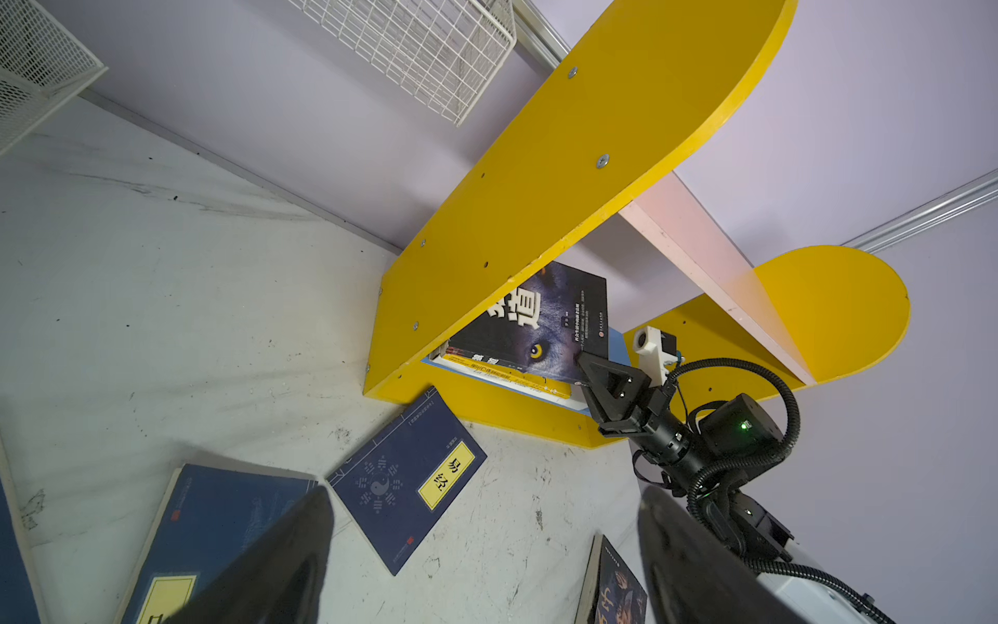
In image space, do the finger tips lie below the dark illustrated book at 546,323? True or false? True.
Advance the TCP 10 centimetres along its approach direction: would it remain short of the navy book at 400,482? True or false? true
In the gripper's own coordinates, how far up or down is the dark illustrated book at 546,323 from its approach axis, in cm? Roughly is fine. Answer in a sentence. The TCP, moving up or down in the gripper frame to center on the dark illustrated book at 546,323, needs to go 12 centimetres down.
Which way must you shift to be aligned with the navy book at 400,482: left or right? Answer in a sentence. Horizontally, the navy book at 400,482 is offset from the gripper to the left.
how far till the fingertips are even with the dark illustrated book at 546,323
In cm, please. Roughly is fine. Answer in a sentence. Along the gripper's pointing direction, the dark illustrated book at 546,323 lies ahead of the fingertips by 32 centimetres.
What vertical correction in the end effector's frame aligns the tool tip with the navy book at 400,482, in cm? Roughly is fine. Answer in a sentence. The up/down move of the end effector in its own frame that lines it up with the navy book at 400,482 is 31 centimetres down.
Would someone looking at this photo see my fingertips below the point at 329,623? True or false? False.
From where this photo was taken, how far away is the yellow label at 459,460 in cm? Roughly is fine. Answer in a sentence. In this image, the depth of the yellow label at 459,460 is roughly 51 centimetres.
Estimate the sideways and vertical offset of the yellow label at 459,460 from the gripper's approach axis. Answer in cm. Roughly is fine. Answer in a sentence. To center the yellow label at 459,460 on the tool axis, the gripper moves 4 centimetres left and 32 centimetres down.
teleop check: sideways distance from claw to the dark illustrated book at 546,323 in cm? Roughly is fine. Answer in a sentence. The side-to-side move that centers the gripper on the dark illustrated book at 546,323 is 7 centimetres right.
